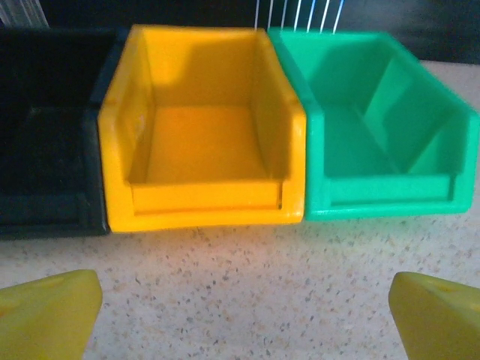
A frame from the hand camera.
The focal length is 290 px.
the black bin at (55, 70) in-plane TCP correction	left 17.6 cm, up 4.1 cm
the yellow bin at (204, 119) offset from fingertips along pointing direction	22.4 cm
the black bin at (55, 70) camera range	26.8 cm
lateral correction for the yellow bin at (204, 119)	left 4.2 cm
